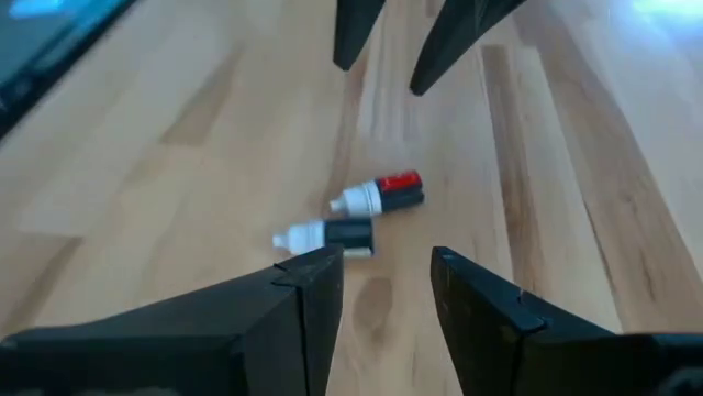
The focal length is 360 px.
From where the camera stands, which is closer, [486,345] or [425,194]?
[486,345]

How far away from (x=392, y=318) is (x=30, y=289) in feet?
0.565

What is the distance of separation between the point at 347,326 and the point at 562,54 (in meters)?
0.261

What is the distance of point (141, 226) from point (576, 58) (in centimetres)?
31.7

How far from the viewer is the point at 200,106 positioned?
0.246 meters

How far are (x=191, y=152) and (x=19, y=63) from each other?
0.627 feet

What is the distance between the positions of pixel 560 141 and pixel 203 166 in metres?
0.218

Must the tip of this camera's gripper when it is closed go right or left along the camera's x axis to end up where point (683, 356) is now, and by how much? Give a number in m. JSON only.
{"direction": "right", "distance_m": 0.023}

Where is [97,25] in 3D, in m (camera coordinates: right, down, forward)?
(-0.231, -0.153, 0.311)

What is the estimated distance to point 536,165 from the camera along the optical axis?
0.684 ft

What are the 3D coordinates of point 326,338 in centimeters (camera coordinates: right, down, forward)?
(-0.7, 3.1, 8.0)

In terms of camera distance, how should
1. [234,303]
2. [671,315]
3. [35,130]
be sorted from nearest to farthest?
1. [234,303]
2. [671,315]
3. [35,130]

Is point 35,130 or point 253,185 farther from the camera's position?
point 35,130

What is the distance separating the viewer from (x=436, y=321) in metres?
0.157

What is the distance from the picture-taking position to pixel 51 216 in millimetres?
193

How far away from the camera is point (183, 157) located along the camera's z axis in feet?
0.712

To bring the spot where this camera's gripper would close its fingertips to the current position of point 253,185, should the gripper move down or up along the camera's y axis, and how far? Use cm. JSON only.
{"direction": "up", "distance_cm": 2.7}

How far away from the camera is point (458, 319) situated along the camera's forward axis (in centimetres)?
8.4

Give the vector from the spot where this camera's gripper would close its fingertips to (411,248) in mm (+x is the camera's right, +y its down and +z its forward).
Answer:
(15, 5, 69)

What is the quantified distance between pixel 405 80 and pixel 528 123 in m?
0.089

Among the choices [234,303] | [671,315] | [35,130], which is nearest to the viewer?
[234,303]

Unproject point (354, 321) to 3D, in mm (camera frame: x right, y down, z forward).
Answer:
(-2, 53, 157)

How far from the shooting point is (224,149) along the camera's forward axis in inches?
8.69

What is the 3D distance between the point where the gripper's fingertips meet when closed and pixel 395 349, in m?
0.060

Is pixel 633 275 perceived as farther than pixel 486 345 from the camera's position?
Yes

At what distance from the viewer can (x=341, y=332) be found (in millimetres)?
155

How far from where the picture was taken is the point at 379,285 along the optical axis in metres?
0.167
